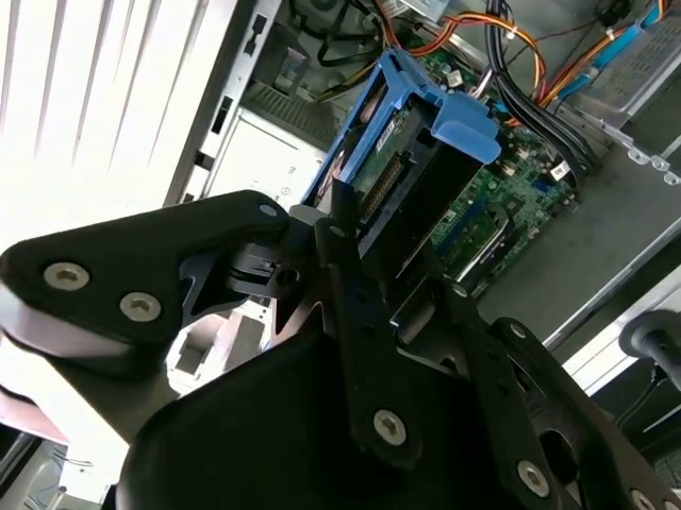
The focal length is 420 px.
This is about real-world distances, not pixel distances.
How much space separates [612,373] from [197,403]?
71.0cm

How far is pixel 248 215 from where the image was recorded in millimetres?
103

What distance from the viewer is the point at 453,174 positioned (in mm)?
125

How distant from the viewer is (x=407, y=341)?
126 mm

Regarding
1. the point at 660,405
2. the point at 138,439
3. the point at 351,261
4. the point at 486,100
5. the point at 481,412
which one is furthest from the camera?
the point at 660,405

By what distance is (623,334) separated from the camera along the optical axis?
569 millimetres

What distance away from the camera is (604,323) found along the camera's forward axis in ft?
1.129

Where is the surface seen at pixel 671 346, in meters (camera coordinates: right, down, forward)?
(0.429, 0.122, 0.537)

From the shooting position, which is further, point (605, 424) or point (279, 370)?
point (605, 424)

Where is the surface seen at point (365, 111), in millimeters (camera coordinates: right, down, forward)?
(11, -59, 175)

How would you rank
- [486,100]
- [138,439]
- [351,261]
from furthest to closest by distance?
1. [486,100]
2. [351,261]
3. [138,439]

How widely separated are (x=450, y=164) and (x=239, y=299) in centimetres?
7.1

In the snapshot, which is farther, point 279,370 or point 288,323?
point 288,323

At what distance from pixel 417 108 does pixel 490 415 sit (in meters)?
0.092

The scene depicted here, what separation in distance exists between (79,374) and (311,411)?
0.037m

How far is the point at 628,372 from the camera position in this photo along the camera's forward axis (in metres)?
0.614

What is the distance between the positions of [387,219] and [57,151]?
1.593 feet

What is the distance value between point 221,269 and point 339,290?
1.28 inches

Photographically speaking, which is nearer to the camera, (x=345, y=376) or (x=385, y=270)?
(x=345, y=376)

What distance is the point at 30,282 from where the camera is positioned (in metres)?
0.064

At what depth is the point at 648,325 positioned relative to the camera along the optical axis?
0.553m

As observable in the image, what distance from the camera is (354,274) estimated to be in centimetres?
9.7

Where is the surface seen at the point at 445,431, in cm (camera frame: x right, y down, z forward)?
(1.9, 3.3, 7.6)
